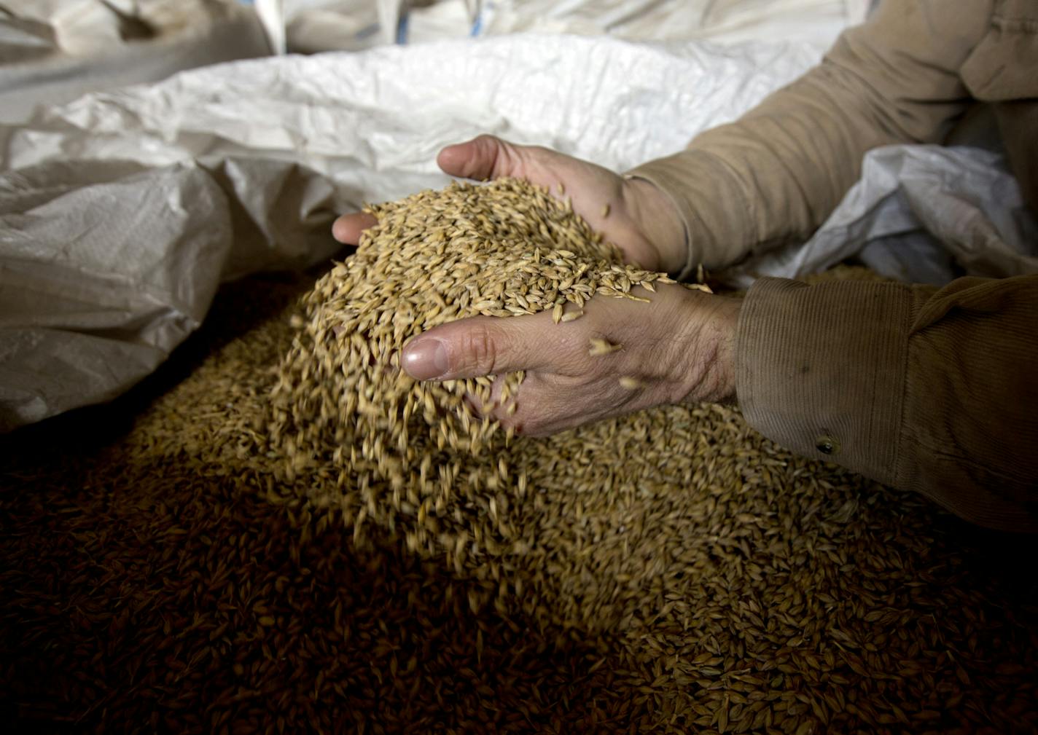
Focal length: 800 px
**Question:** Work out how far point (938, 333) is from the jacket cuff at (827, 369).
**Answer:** The Euclidean distance from point (938, 333) to the jacket cuff at (827, 369) measures 5.9 cm.

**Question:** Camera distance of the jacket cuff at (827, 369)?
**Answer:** In this image, the depth of the jacket cuff at (827, 369) is roughly 45.1 cm.

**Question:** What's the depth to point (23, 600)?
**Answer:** The photo places point (23, 600) at a depth of 46.1 cm.

